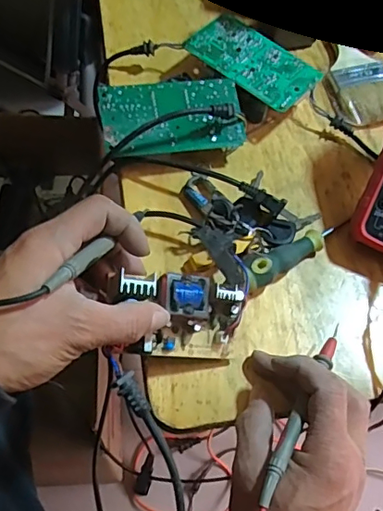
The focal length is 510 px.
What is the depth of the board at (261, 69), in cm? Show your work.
Edges: (202, 27), (304, 95)
Actual size: about 11.8 cm
Size in pixels = sqrt((304 - 202)^2 + (95 - 27)^2) = 123 px
Distance = focal length * actual size / size in pixels = 510 * 11.8 / 123 = 48.9 cm
